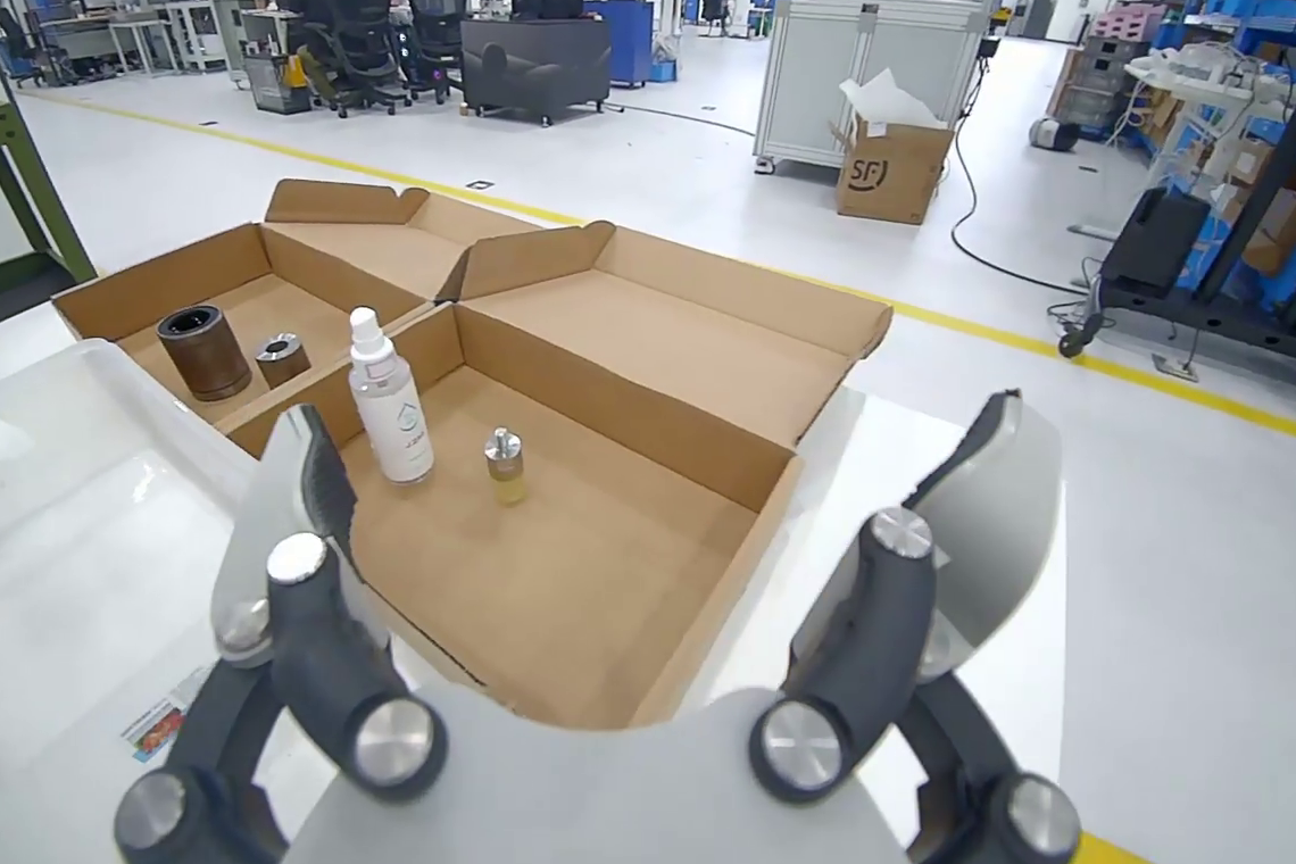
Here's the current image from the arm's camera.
From the image, the width of the brown cardboard box near (891, 173) is estimated at 0.4 m.
Of the cylinder near (199, 340) and the brown cardboard box near (891, 173), the camera is farther from the brown cardboard box.
